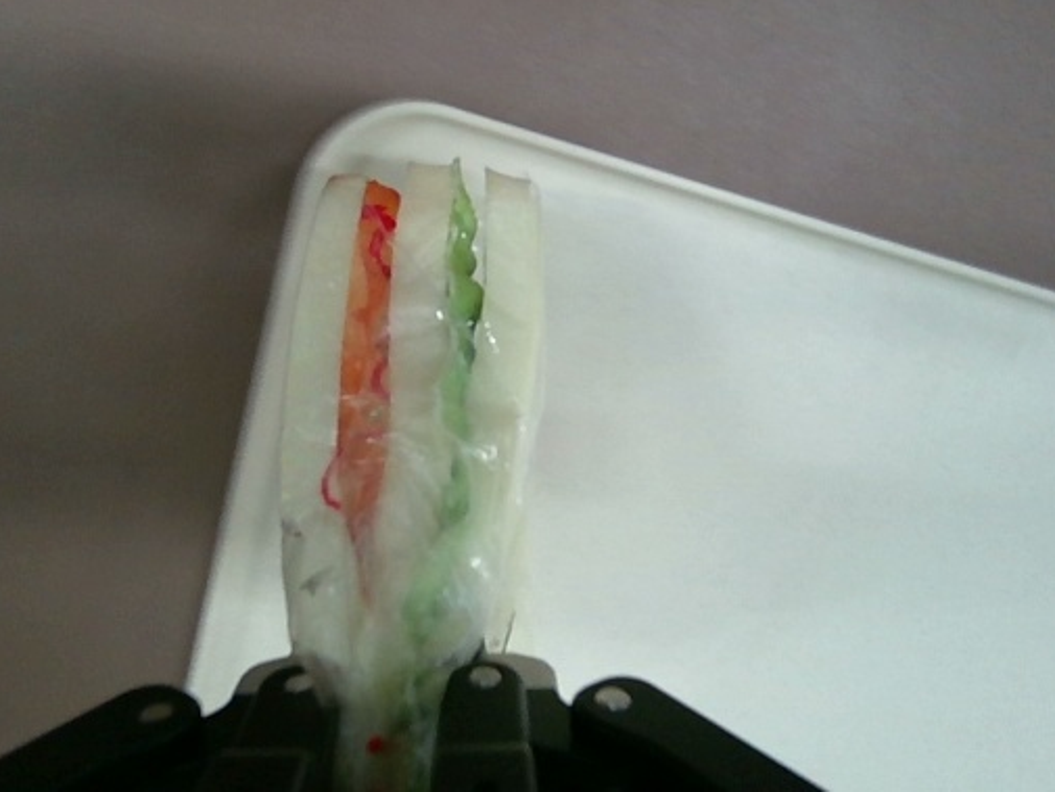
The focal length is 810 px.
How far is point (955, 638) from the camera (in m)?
0.293
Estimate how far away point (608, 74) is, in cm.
23.8
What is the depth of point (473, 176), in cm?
24.0
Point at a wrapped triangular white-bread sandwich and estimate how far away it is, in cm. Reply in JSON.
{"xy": [412, 416], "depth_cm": 14.4}
